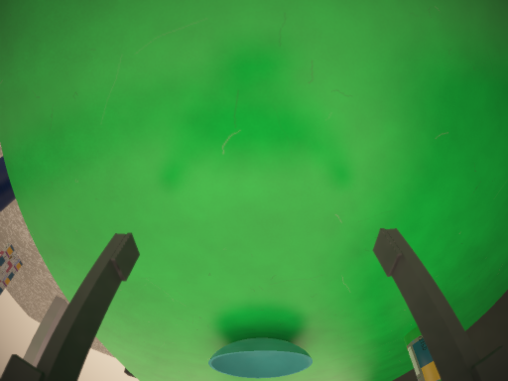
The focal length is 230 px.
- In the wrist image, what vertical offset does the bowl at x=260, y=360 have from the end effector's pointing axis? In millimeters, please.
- 220 mm down
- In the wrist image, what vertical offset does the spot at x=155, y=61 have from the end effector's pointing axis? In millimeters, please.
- 76 mm up
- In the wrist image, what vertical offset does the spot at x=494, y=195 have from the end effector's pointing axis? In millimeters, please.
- 6 mm up
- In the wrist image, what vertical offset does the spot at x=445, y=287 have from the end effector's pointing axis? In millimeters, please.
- 110 mm down
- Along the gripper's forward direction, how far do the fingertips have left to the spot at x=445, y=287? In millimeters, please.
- ~33 mm
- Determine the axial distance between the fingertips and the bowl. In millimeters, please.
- ~33 mm
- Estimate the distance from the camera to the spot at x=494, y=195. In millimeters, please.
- ~116 mm
